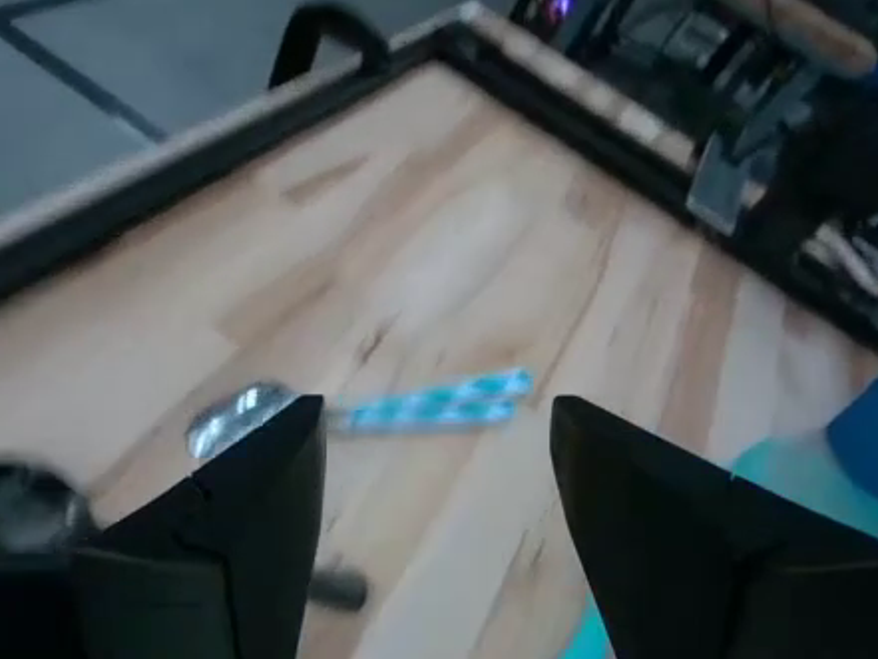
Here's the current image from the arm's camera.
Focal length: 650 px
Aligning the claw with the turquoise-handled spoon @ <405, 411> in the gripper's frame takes 2 mm to the right and 111 mm down.
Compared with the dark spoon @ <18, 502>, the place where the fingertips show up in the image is higher.
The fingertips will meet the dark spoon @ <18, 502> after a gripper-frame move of 145 mm to the left, 92 mm down and 102 mm forward.
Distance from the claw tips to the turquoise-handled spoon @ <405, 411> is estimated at 236 mm.
